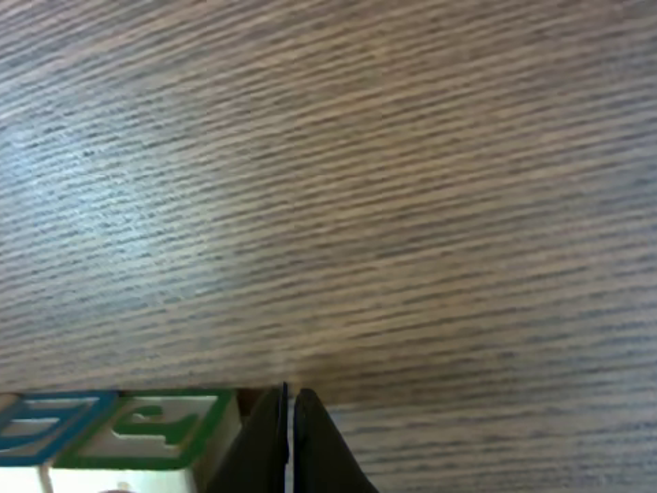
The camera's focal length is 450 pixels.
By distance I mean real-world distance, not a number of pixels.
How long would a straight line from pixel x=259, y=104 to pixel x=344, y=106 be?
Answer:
Approx. 1.8cm
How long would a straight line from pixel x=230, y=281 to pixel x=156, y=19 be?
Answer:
Approx. 6.0cm
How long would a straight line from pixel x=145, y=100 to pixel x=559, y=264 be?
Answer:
Approx. 9.4cm
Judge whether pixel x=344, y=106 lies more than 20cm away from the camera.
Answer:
Nope
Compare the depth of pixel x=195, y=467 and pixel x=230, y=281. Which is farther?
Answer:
Pixel x=230, y=281
